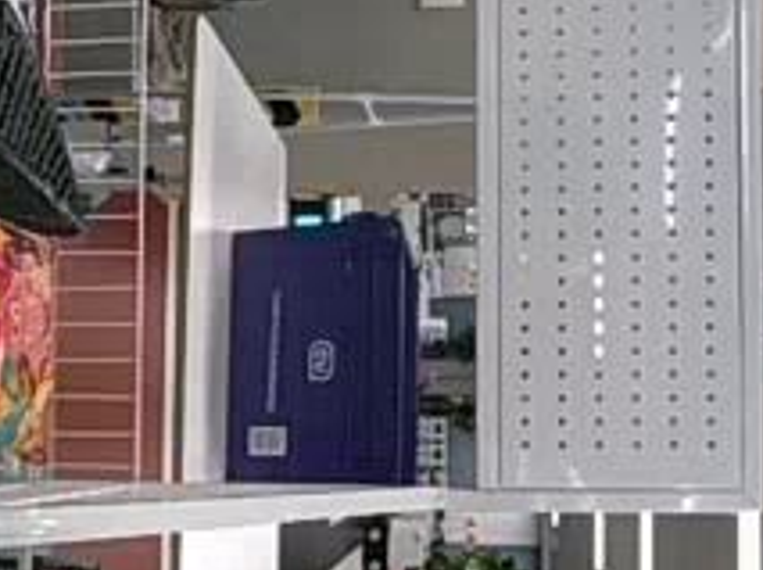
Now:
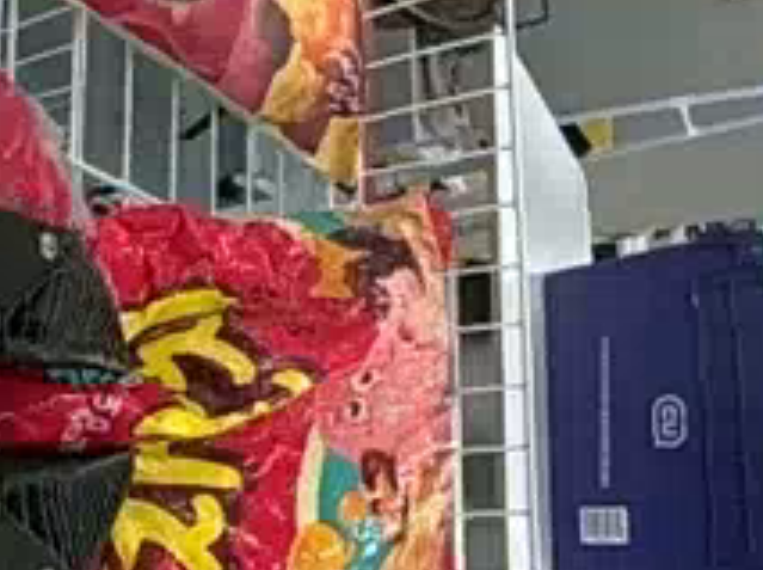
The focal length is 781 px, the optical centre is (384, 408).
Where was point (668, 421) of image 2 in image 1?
[320, 360]
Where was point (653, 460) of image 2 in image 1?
[307, 391]
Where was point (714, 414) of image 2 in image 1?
[354, 357]
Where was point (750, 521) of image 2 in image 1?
[372, 438]
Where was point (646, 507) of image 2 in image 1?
[300, 428]
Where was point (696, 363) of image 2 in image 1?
[344, 317]
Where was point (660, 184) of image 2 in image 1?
[361, 156]
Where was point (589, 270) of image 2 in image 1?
[271, 233]
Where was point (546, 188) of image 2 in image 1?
[241, 157]
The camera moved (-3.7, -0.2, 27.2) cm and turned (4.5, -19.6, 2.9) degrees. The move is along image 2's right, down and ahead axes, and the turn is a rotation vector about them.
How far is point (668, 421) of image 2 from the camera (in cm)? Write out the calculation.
Match in image 1: (320, 360)
Lens distortion: small
With the camera's turn undone = (320, 360) rotated by (-4.5, 19.6, -2.9) degrees = (591, 418)
Disparity in x = 591 - 668 = -77 px
Pixels from centre = 591 - 384 = 207 px
Depth = (focal length · move right - pixels from centre · move ahead) / disparity = (781 · (-3.7) - 207 · 27.2) / (-77) = (-2889.7 - 5630.4) / (-77) = -8520.1 / (-77) = 110.7 cm
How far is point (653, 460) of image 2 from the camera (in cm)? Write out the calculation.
Match in image 1: (307, 391)
Lens distortion: small
With the camera's turn undone = (307, 391) rotated by (-4.5, 19.6, -2.9) degrees = (579, 450)
Disparity in x = 579 - 653 = -74 px
Pixels from centre = 579 - 384 = 195 px
Depth = (focal length · move right - pixels from centre · move ahead) / disparity = (781 · (-3.7) - 195 · 27.2) / (-74) = (-2889.7 - 5304) / (-74) = -8193.7 / (-74) = 110.7 cm
